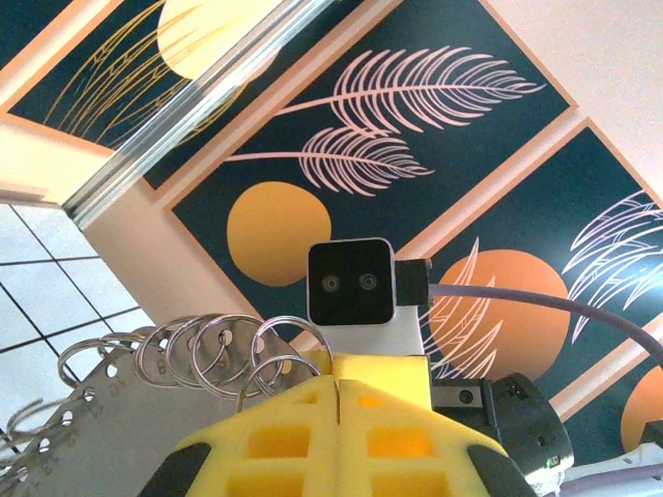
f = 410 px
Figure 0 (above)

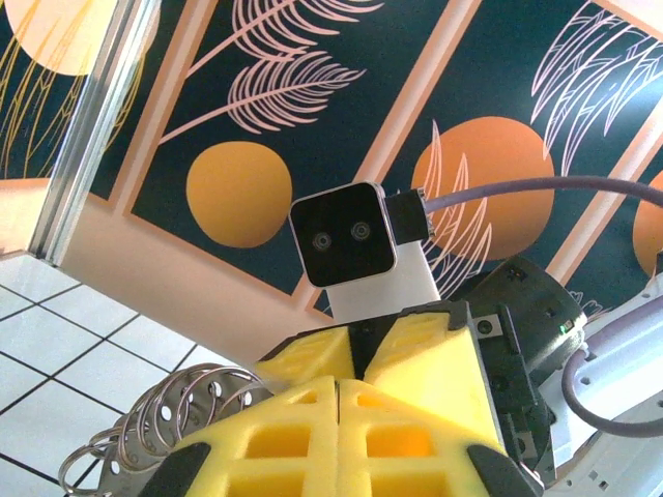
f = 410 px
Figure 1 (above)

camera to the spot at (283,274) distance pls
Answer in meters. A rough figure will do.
0.70 m
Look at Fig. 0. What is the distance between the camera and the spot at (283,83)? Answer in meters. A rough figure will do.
0.68 m
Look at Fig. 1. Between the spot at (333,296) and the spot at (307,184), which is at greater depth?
The spot at (307,184)
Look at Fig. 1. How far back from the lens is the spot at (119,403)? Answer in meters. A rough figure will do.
0.46 m
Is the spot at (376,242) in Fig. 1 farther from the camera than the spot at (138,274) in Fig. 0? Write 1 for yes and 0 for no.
0
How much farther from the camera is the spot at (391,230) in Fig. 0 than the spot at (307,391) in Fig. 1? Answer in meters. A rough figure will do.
0.60 m
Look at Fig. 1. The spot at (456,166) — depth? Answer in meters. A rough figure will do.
0.65 m
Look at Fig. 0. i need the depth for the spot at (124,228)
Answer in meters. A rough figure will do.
0.71 m
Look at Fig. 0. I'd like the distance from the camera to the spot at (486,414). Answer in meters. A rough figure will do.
0.17 m
